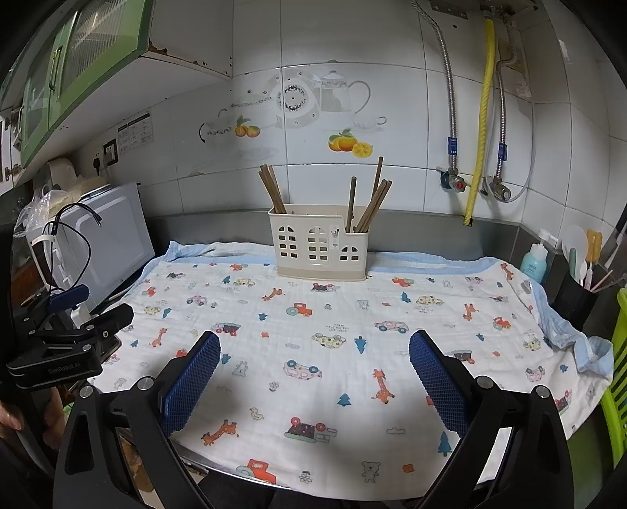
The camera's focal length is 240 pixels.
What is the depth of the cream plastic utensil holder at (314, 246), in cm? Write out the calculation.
Real size ~ 18.9 cm
Opposite edges: (273, 241), (367, 243)
Size in pixels = sqrt((367 - 273)**2 + (243 - 241)**2) = 94 px
Depth = focal length * real size / size in pixels = 240 * 18.9 / 94 = 48.3 cm
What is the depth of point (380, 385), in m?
0.28
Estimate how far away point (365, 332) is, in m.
0.37
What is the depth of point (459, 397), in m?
0.06
